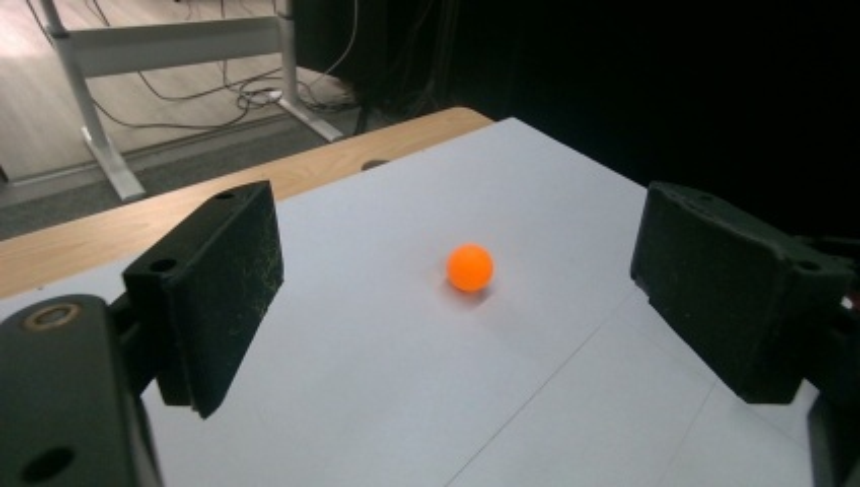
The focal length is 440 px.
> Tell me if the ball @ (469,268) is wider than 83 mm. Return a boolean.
False
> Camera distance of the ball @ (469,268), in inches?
14.3
